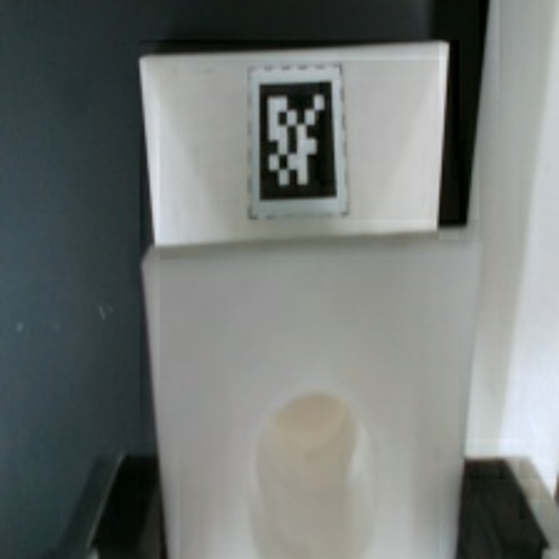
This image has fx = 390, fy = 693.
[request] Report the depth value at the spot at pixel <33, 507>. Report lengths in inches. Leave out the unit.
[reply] 5.6
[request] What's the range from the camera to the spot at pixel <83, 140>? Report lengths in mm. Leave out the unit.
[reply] 120
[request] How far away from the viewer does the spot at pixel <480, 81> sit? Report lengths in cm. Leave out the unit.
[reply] 12.3
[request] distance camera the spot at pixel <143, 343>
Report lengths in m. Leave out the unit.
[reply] 0.134
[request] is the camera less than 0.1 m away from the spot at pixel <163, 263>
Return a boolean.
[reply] True
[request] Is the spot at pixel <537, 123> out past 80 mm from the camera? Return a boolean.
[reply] True
